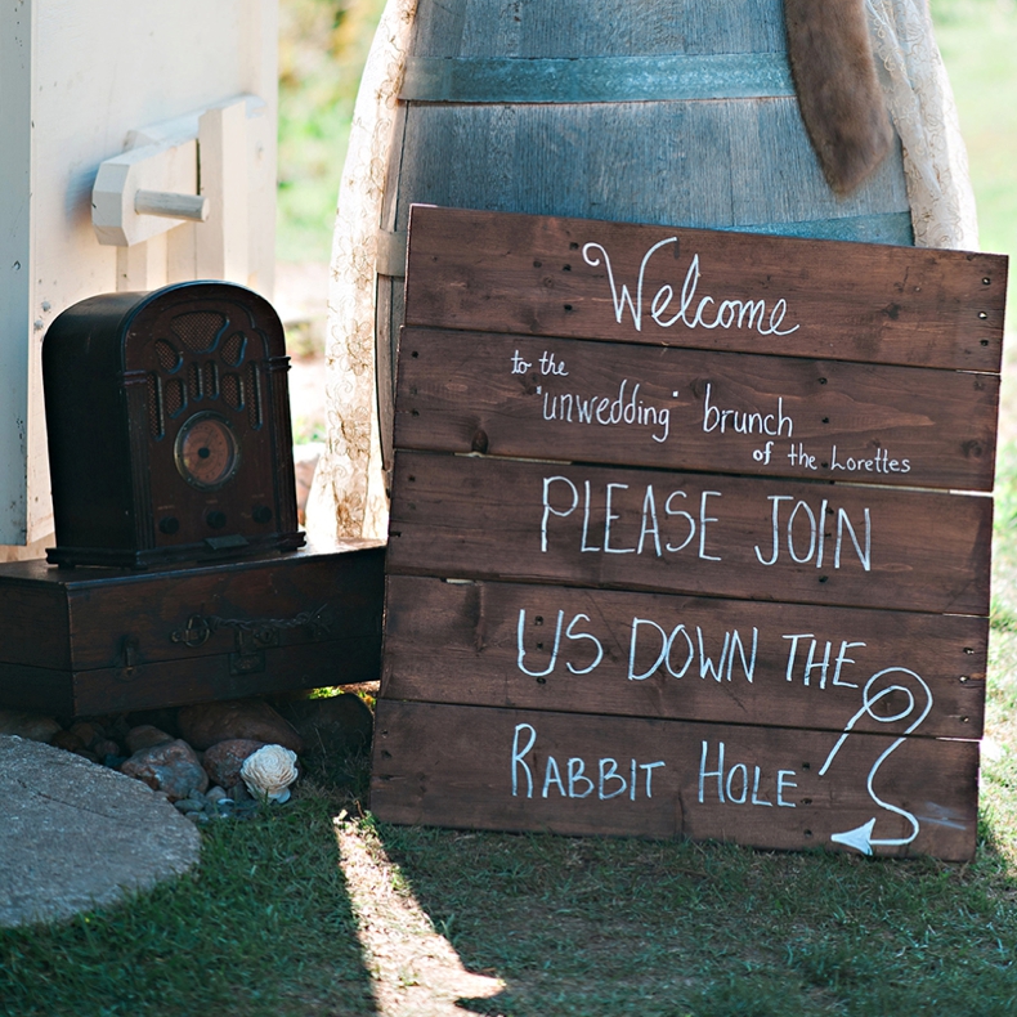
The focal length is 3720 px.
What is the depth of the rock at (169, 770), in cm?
616.0
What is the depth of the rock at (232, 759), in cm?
624.2
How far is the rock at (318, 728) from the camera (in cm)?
658.2
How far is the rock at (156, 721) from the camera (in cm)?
650.8
